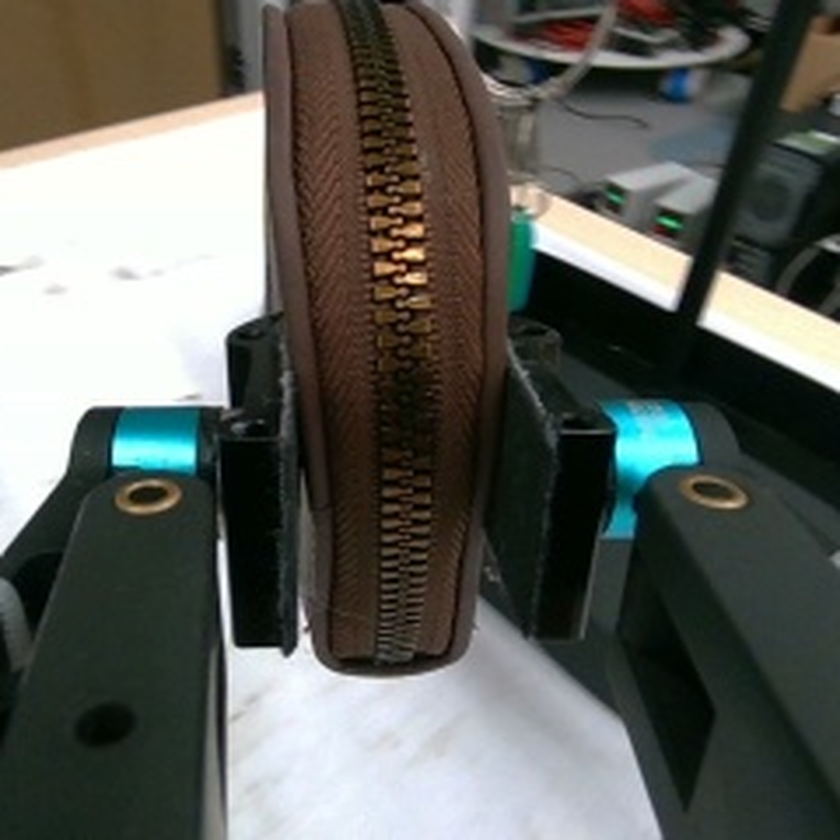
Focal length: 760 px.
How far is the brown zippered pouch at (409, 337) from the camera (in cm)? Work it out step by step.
Real span ≈ 2.7 cm
Edges: (288, 337), (502, 337)
Apparent span = 502 − 288 = 214 px
Distance from the camera = focal length × real span ÷ apparent span = 760 × 2.7 ÷ 214 = 9.6 cm
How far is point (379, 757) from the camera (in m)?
0.212
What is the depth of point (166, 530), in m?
0.070
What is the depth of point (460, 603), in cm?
11.2
